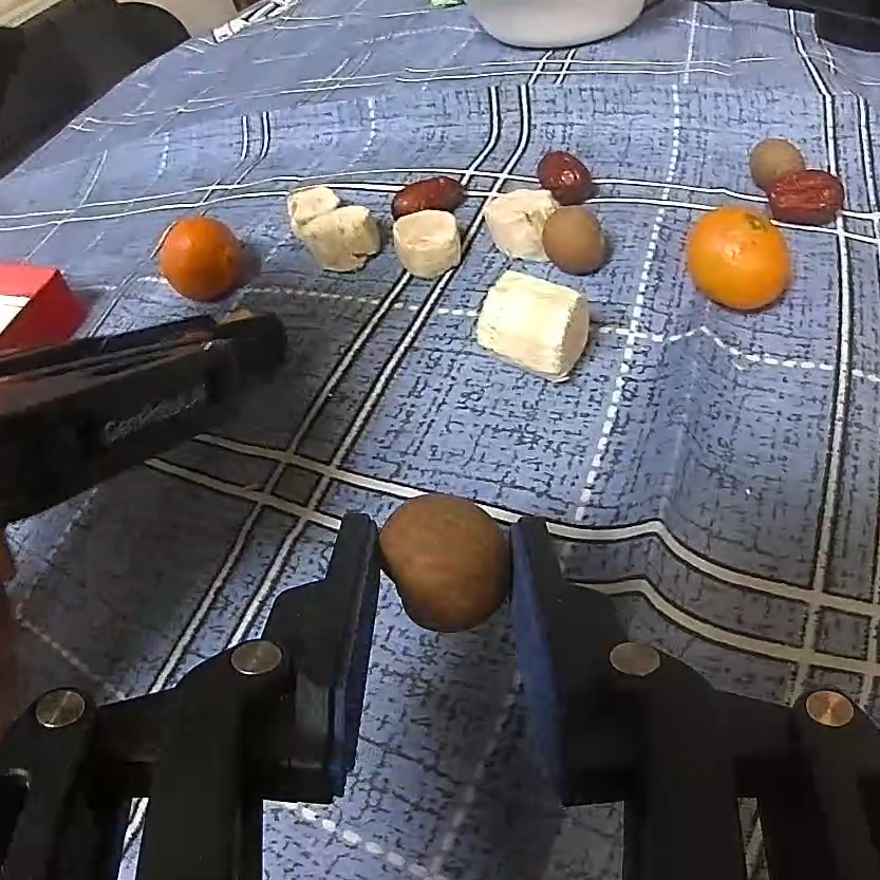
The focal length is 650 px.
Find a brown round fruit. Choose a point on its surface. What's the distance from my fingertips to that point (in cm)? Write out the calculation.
Where the fingertips would meet: pixel (443, 562), depth ≈ 12.9 cm
Brown round fruit: pixel (446, 563), depth ≈ 10.6 cm
Forward = object depth - fingertip depth = 10.6 - 12.9 = -2.3 cm
Right of the fingertips ≈ 0.0 cm
Down from the fingertips ≈ -0.6 cm
Straight-line distance = sqrt(forward^2 + right^2 + down^2) = sqrt((-2.3)^2 + 0.0^2 + (-0.6)^2) = 2.4 cm
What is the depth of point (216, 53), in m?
0.548
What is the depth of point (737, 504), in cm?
14.3
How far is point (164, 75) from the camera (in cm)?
54.9
